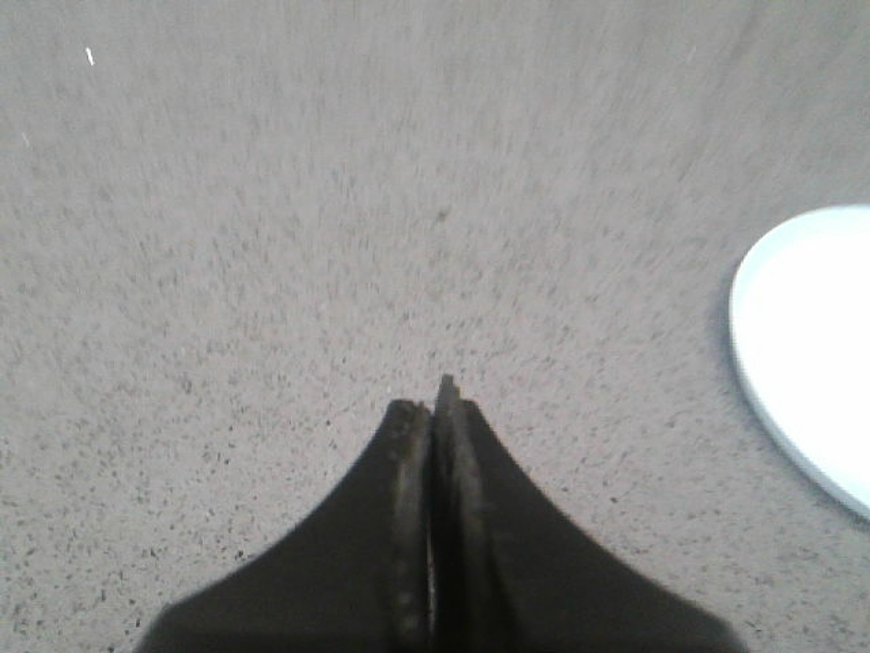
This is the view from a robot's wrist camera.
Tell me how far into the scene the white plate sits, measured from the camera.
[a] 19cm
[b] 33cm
b
